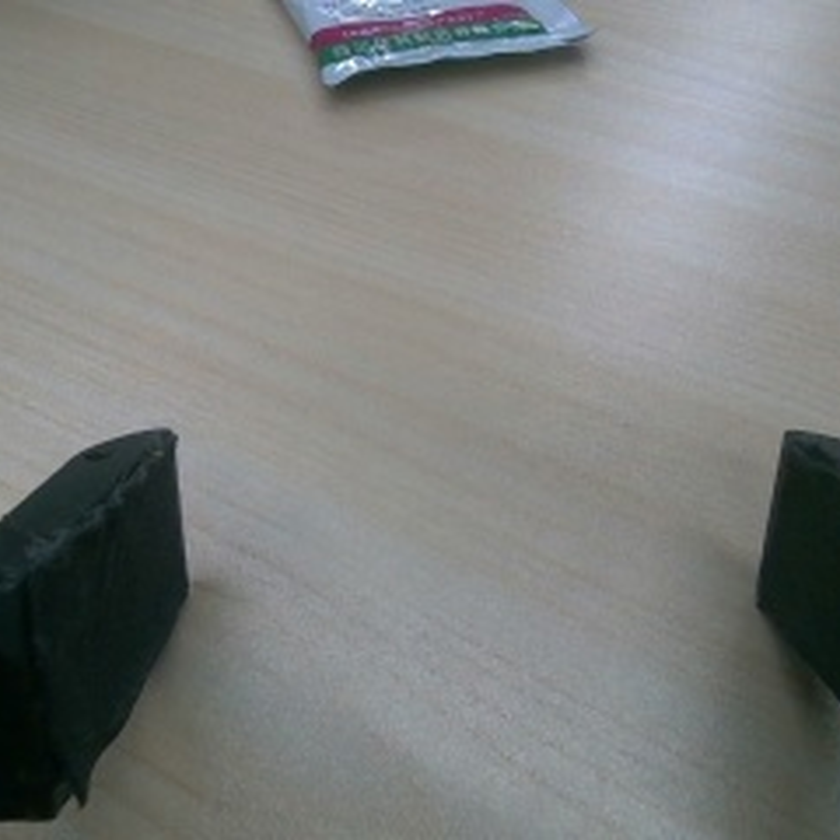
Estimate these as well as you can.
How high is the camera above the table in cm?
9.6cm
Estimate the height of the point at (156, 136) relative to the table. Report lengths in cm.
0.0cm
